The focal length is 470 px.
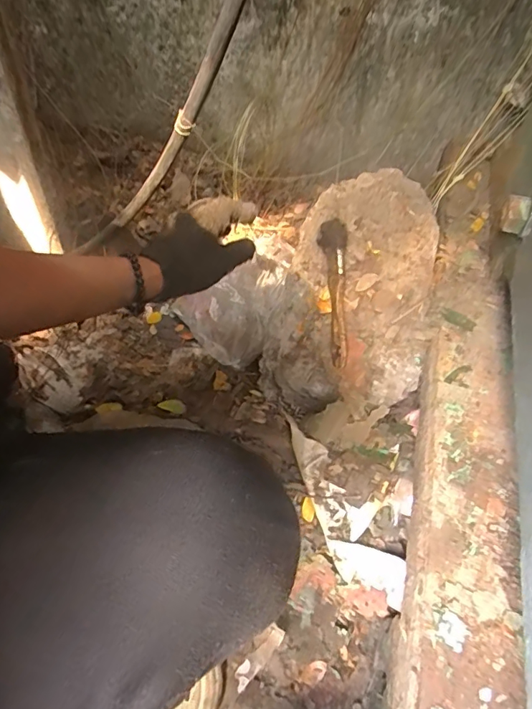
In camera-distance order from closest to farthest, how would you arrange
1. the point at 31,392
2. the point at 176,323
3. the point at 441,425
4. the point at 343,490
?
the point at 441,425, the point at 343,490, the point at 31,392, the point at 176,323

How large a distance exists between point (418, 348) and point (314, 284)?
0.507ft

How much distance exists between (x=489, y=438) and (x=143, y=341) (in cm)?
52.1

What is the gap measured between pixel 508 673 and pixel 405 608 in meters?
0.083

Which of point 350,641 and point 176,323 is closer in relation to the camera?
point 350,641

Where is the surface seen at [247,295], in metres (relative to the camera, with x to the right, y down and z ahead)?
(-0.031, -0.099, 0.785)

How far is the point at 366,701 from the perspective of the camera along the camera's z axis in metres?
0.479

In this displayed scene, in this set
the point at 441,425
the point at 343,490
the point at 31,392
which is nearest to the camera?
the point at 441,425

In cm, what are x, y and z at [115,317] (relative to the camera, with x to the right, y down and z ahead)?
(-24.4, -6.1, 75.8)

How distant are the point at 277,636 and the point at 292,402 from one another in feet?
0.899

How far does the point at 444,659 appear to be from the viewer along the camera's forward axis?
1.153ft

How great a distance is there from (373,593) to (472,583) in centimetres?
17.4

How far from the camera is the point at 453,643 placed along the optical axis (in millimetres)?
362

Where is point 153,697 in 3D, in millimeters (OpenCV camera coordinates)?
(-61, 187, 247)

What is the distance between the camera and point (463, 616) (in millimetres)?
371

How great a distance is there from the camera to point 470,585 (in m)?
0.386

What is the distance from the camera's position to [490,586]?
0.383 metres

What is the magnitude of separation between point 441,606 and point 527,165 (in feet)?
2.030

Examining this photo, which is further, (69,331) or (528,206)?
(69,331)

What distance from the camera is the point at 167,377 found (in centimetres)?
72.8

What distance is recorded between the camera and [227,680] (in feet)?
1.632

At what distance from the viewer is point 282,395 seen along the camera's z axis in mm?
631

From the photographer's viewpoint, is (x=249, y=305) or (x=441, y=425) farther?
(x=249, y=305)
